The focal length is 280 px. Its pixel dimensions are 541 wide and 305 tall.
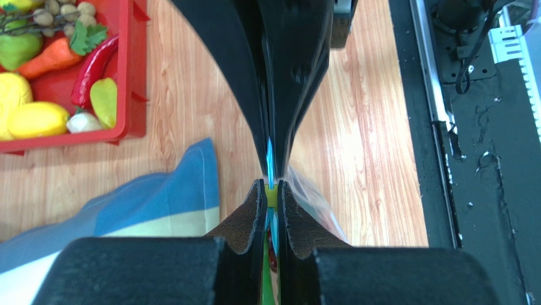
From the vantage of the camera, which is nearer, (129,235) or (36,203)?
(129,235)

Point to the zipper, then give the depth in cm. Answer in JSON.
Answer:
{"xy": [269, 150], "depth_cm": 14.8}

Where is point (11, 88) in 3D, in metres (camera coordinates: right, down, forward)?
(-0.425, -0.108, 0.439)

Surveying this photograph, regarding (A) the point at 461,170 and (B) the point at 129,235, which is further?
(A) the point at 461,170

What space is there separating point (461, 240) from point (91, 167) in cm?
56.2

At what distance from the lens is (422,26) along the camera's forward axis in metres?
0.40

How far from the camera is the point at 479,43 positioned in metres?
0.37

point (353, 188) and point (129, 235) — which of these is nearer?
point (129, 235)

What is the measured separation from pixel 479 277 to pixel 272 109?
0.11 metres

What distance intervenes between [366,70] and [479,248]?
0.932ft

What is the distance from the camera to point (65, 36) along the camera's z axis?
474 millimetres

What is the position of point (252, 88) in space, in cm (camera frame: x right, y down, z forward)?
(-1.0, -3.0, 12.3)

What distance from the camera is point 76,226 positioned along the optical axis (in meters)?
0.32

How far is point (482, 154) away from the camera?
1.191 feet

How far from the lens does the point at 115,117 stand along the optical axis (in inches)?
15.62

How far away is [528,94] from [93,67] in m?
0.64

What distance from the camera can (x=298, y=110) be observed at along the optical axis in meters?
0.13

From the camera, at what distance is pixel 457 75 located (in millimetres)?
380
